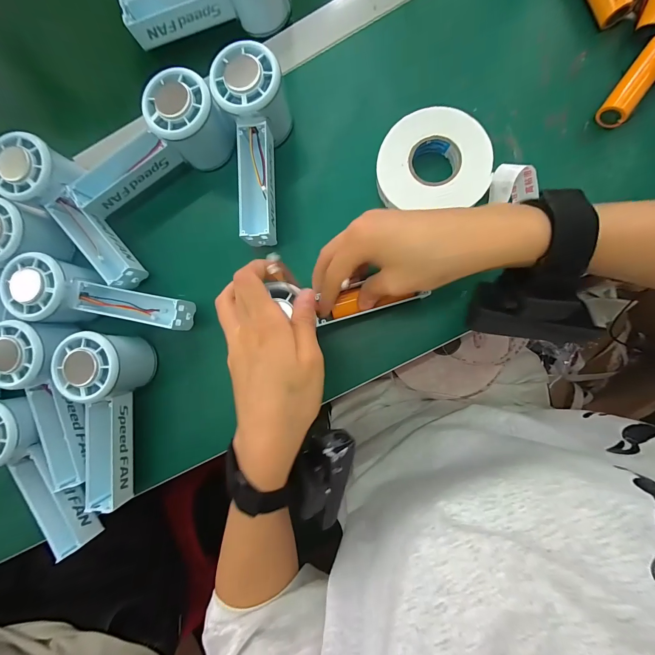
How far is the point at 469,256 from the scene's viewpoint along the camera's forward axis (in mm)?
189

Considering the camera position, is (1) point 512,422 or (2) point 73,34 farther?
(2) point 73,34

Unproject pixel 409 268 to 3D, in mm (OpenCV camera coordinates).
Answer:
(52, -38, 202)

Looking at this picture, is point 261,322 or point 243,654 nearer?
point 261,322

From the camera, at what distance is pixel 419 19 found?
0.300m

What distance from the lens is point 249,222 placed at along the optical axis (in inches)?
11.38

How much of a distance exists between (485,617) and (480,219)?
0.710 ft

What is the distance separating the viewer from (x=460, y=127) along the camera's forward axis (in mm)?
268

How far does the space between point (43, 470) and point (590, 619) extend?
1.310ft

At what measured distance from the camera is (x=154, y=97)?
0.260m

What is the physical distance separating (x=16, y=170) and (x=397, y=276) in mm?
334

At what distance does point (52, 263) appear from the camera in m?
0.265

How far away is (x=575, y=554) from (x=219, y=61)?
40.8 centimetres

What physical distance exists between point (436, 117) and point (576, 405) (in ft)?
2.386

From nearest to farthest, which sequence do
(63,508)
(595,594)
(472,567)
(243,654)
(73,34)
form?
1. (595,594)
2. (472,567)
3. (243,654)
4. (63,508)
5. (73,34)

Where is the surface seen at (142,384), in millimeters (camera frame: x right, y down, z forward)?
(-174, 54, 301)

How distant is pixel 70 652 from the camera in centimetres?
39.7

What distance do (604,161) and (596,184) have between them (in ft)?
0.064

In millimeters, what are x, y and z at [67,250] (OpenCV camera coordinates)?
(-256, -75, 313)

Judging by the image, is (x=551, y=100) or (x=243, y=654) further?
(x=551, y=100)

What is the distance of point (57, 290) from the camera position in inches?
10.43

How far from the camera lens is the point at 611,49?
276mm

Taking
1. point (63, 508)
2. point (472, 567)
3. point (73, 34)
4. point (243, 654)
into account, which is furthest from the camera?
point (73, 34)
